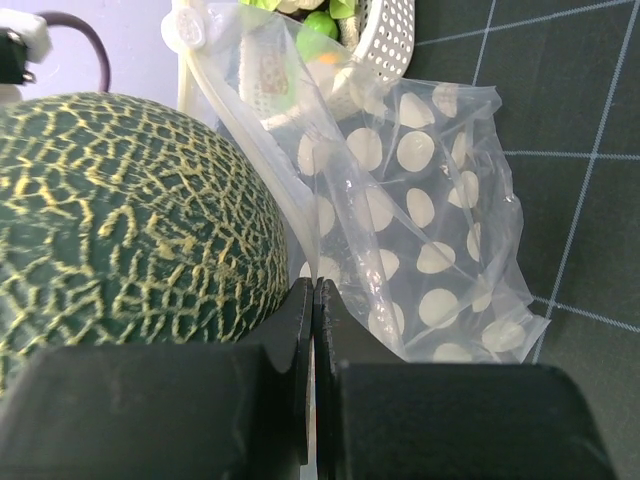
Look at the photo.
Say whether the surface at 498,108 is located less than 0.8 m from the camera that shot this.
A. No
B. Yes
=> B.
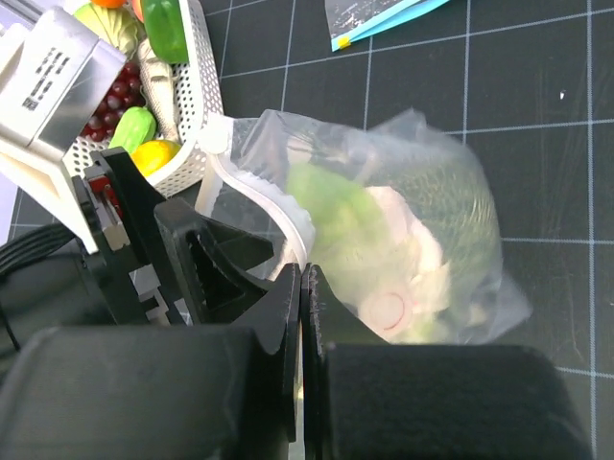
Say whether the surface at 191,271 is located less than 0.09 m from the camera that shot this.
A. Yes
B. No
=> B.
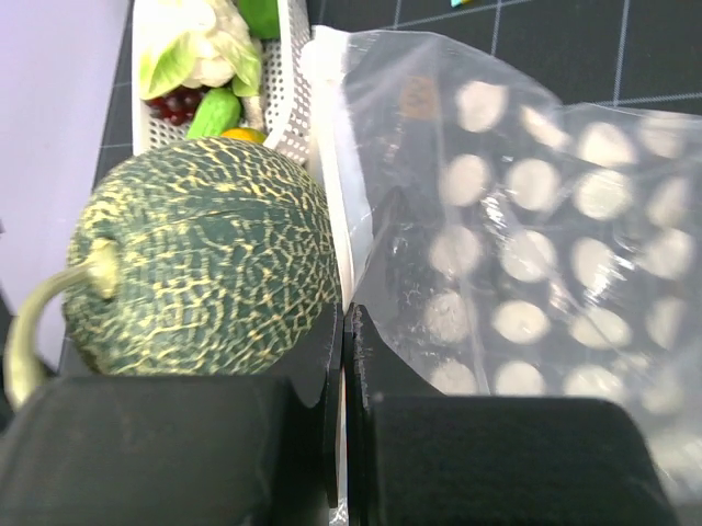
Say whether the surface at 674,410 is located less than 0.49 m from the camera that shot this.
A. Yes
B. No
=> A.
